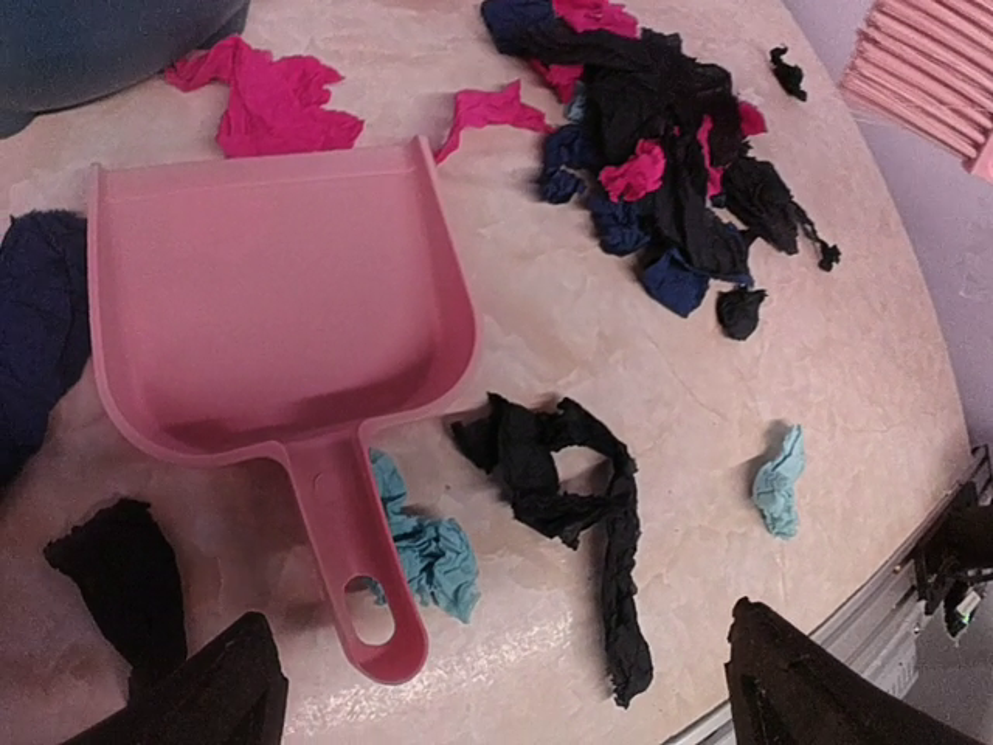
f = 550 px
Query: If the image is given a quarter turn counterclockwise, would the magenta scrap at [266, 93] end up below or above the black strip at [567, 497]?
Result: Below.
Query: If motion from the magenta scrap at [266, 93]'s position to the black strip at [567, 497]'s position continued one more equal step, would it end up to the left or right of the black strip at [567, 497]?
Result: Right.
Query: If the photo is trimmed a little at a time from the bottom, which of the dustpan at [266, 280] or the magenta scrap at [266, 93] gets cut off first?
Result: The dustpan.
